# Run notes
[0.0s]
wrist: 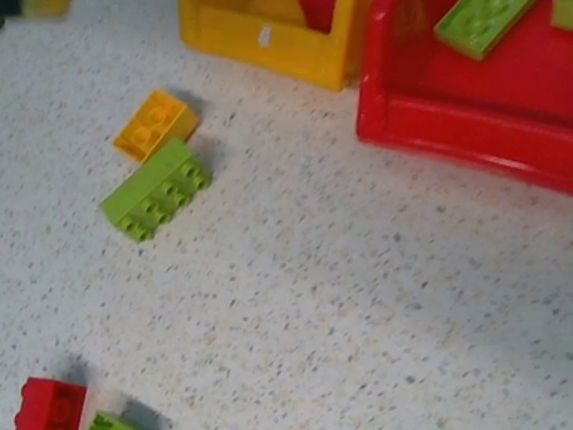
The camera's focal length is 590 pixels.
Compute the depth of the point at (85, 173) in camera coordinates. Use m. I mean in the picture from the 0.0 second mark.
About 0.399 m.
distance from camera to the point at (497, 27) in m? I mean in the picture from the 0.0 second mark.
About 0.337 m.
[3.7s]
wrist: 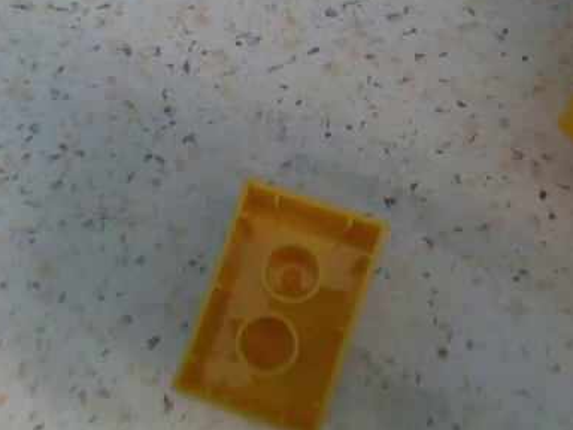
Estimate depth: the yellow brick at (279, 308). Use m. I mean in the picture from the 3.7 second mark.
About 0.133 m.
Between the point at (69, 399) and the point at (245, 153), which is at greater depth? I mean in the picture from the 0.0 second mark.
The point at (245, 153).
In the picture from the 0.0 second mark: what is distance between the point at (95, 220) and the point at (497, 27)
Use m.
About 0.267 m.
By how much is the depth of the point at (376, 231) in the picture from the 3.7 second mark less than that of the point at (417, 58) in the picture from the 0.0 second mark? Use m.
0.201 m.
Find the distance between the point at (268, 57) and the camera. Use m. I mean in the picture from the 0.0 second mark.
About 0.351 m.
